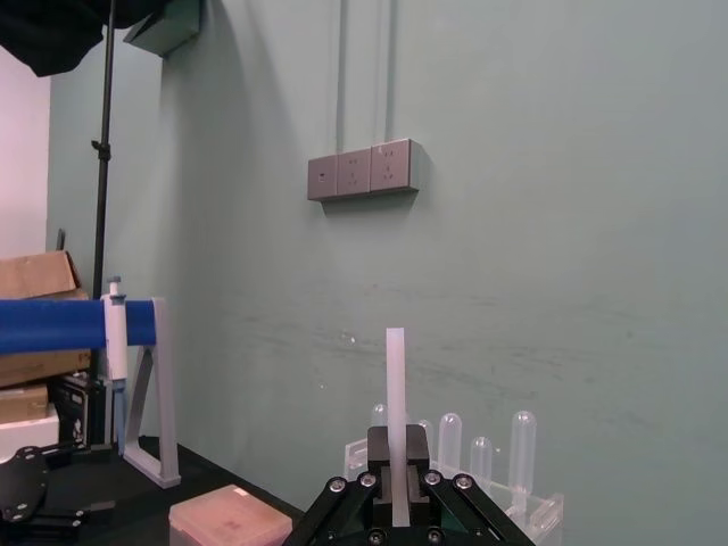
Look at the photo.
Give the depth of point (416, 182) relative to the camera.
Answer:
Around 83.5 cm.
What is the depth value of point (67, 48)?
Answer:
I'd estimate 125.2 cm.
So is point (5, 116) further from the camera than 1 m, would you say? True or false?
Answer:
true
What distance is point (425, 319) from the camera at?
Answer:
Roughly 81.4 cm.
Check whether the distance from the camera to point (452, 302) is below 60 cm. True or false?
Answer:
false
